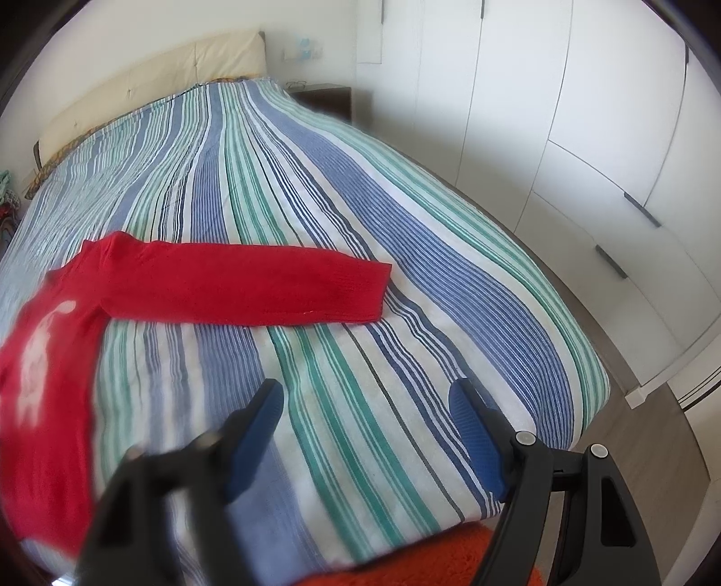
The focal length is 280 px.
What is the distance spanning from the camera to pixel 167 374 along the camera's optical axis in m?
0.190

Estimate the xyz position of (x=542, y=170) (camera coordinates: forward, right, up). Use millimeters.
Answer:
(753, 646, 495)

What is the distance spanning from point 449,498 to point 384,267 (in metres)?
0.195

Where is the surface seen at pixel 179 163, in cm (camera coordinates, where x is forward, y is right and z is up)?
(50.3, -45.9, 35.9)

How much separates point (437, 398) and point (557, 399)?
0.308 feet

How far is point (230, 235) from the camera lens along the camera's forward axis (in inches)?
11.89

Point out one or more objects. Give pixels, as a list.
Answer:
- orange rug (428,560)

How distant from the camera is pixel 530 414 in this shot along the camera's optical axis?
149 mm

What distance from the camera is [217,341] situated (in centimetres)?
21.5

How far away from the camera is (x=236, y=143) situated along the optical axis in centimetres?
51.5

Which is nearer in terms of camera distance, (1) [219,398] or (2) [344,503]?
(2) [344,503]

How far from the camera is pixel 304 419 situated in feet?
0.533

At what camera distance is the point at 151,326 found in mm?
219

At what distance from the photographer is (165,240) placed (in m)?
0.306

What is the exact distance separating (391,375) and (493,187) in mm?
1152

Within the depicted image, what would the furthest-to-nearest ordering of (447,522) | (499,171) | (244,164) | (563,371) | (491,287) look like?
1. (499,171)
2. (244,164)
3. (491,287)
4. (563,371)
5. (447,522)

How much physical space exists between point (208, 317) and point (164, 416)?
10.1 cm

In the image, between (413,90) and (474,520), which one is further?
(413,90)
